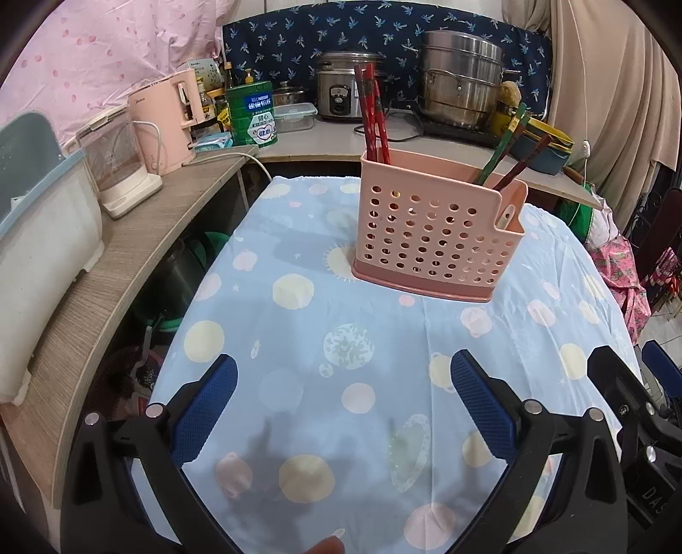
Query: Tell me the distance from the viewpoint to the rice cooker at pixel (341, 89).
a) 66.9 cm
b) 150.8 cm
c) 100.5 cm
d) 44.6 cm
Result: a
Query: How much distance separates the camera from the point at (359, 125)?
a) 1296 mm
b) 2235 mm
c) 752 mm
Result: c
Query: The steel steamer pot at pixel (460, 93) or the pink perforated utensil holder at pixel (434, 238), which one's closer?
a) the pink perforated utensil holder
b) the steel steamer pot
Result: a
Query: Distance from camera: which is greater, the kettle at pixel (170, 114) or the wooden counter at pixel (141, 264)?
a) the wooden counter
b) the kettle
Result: b
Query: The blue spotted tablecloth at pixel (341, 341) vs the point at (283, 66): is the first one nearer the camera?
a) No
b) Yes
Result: b
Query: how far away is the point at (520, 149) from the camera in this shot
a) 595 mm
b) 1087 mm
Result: a
